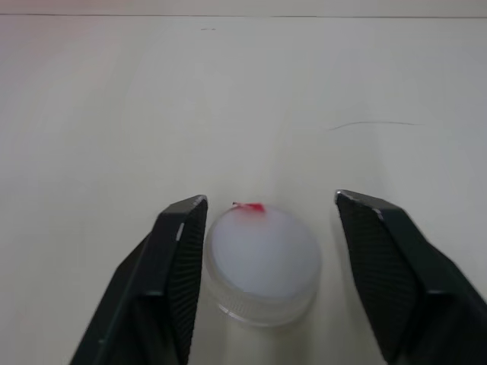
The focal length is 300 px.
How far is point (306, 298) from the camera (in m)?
0.090
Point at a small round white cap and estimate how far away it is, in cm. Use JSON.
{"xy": [262, 263], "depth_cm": 8.8}
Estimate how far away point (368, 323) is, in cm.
8.8
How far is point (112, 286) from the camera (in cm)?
6.2
